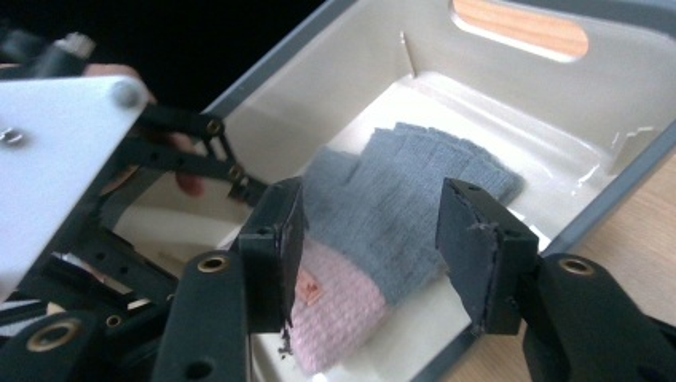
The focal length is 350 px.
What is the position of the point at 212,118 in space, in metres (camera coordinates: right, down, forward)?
(-0.056, -0.033, 0.156)

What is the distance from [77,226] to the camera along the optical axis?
5.12 inches

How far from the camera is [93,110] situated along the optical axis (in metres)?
0.121

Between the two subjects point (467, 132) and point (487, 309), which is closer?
point (487, 309)

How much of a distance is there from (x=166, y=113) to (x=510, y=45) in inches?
7.23

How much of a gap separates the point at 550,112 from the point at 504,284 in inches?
6.78

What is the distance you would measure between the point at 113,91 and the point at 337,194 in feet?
0.427

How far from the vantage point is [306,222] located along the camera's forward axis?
8.43 inches

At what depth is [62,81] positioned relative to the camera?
115 millimetres

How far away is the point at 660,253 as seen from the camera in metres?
0.163

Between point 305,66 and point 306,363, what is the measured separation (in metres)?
0.181

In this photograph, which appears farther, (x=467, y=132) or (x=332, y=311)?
(x=467, y=132)

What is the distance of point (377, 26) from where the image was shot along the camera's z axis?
0.246m

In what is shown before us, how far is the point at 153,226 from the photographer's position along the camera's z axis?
231mm

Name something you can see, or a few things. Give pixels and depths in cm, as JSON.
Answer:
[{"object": "glove", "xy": [399, 198], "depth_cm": 20.1}]

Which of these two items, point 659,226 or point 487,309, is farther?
point 659,226

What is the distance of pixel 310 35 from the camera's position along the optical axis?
22.7 cm

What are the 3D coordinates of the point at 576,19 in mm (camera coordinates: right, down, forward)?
(107, -77, 154)
